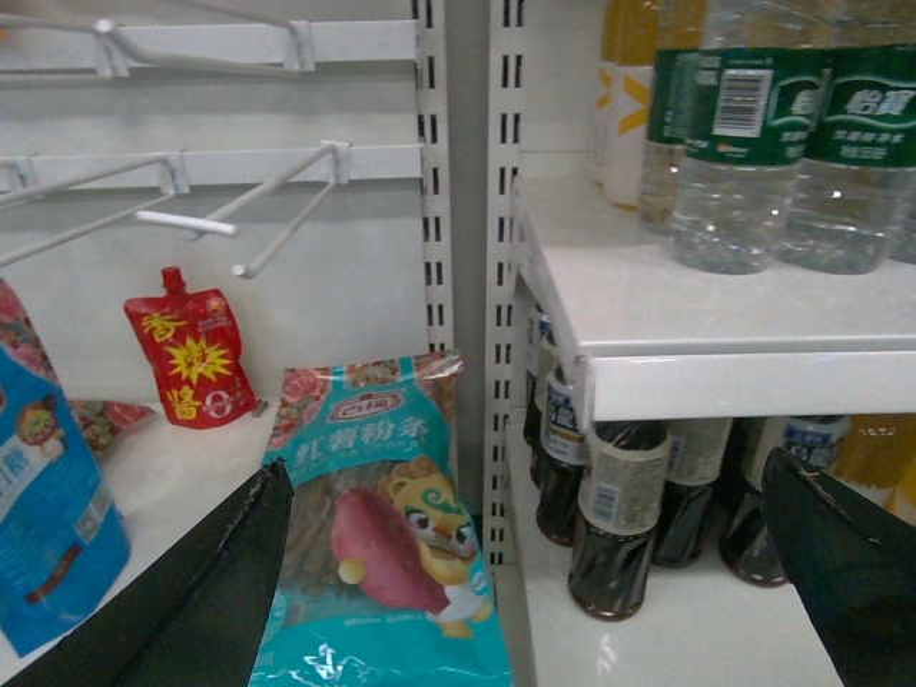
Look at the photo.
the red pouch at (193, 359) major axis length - 17.3cm
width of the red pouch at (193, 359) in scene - 9.3cm
